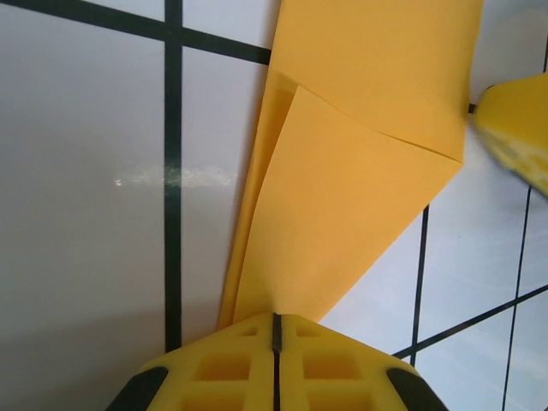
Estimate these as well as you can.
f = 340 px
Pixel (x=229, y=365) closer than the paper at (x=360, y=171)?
yep

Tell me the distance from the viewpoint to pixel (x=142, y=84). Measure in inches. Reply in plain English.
I'd say 2.7 in.

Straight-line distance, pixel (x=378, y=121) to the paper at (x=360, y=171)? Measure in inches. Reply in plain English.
Close to 0.7 in.

